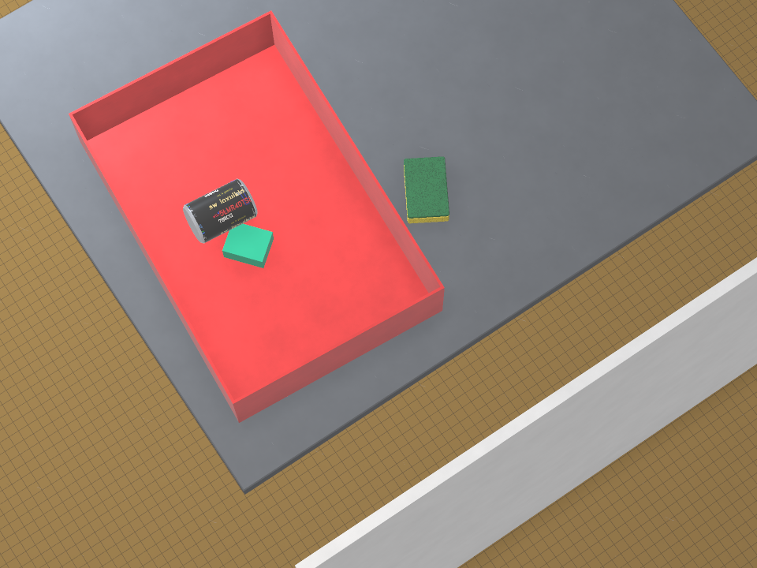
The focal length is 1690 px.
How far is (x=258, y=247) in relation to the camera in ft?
9.621

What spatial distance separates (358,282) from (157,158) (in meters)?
0.431

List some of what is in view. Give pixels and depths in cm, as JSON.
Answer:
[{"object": "block", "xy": [248, 244], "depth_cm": 293.4}]

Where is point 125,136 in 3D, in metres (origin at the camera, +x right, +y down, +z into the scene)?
(-0.454, -0.264, 3.039)

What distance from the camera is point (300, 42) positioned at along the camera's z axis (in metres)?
3.104

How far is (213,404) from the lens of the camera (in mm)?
2875

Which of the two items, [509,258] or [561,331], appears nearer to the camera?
[509,258]

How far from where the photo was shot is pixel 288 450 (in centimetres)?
284.8

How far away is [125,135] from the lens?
3.040 meters

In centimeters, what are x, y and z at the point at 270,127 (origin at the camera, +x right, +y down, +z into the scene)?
(-19.4, -28.2, 304.4)

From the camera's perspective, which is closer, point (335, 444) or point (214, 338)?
point (214, 338)

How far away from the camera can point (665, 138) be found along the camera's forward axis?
3.035 meters

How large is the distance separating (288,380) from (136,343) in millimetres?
939

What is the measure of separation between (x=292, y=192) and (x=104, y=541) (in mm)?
964

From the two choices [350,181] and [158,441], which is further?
[158,441]

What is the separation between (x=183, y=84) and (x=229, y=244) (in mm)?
325

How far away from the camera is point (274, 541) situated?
11.537ft

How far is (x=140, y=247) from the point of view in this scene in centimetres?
294.2
